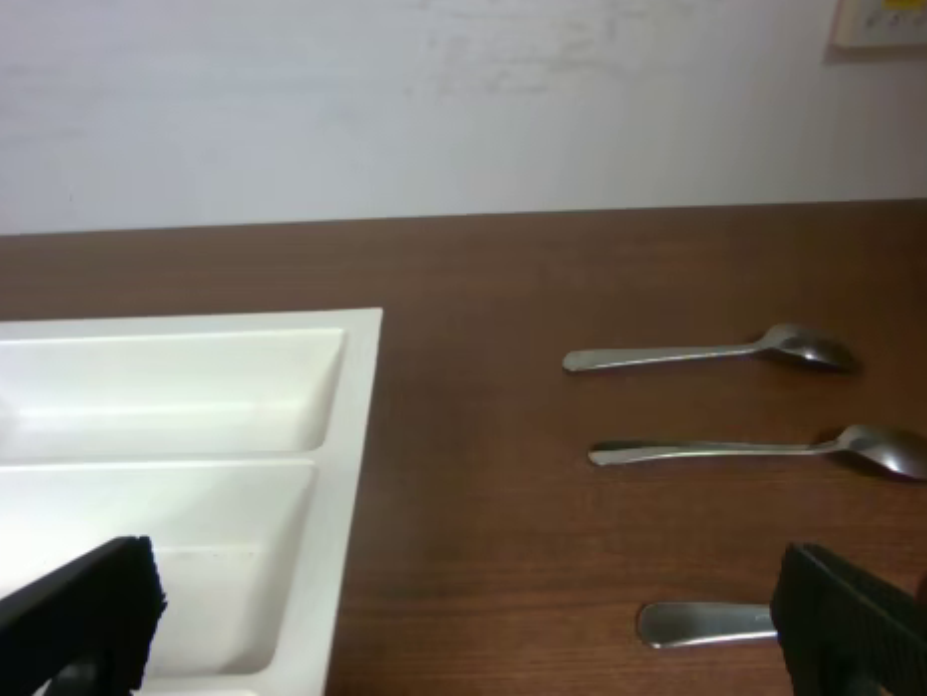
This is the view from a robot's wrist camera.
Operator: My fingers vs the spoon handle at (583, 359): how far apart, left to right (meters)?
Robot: Right by 0.076 m
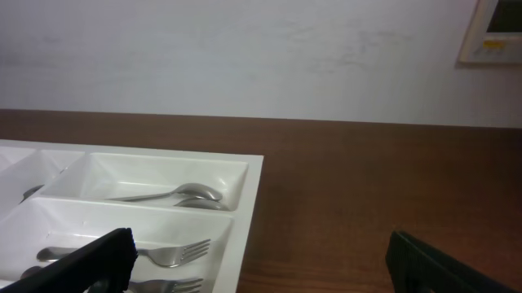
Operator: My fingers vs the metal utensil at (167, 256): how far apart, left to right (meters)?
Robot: Left by 0.099 m
